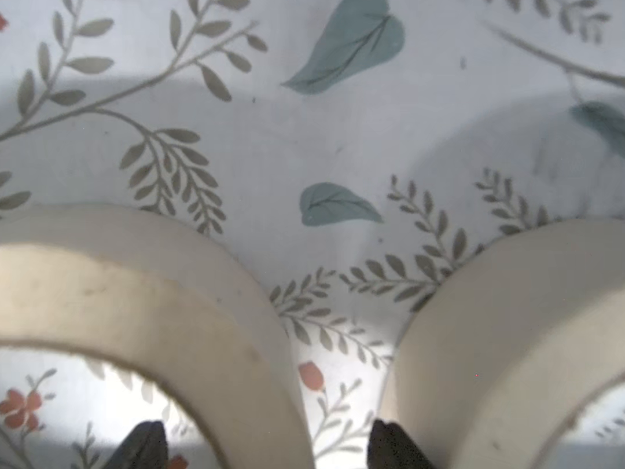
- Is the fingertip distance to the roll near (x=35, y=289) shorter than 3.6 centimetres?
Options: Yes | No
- No
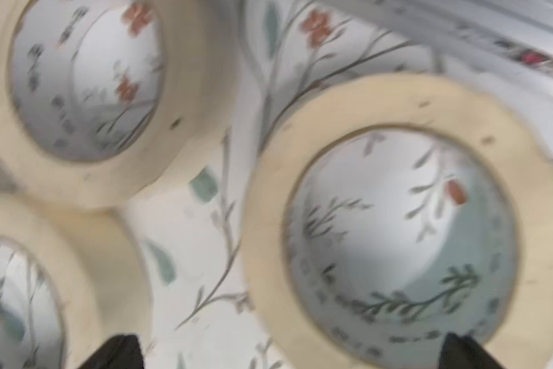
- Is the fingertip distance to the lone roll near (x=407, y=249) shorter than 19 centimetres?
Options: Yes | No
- Yes
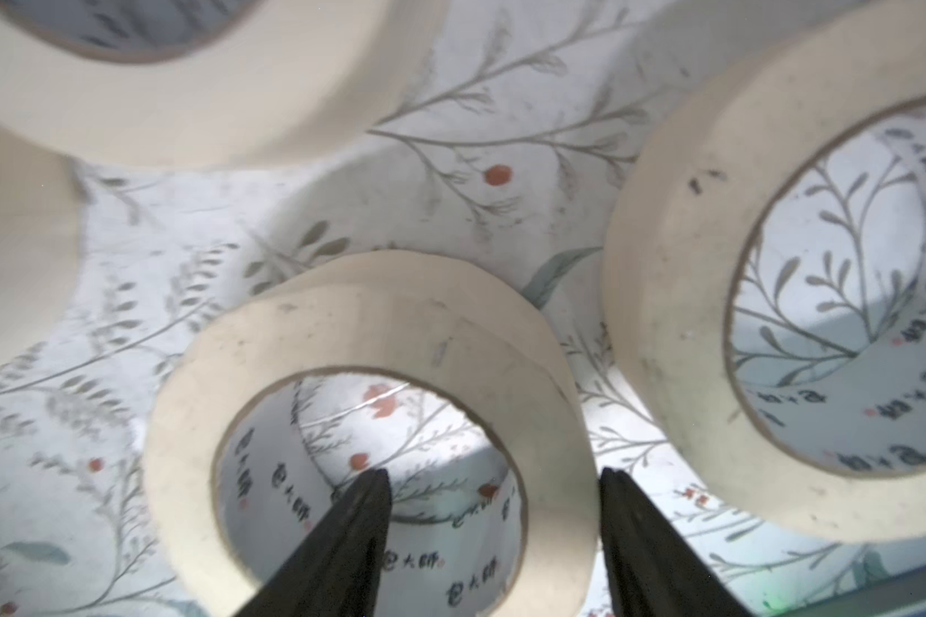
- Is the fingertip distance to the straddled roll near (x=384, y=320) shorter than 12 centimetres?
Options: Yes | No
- Yes
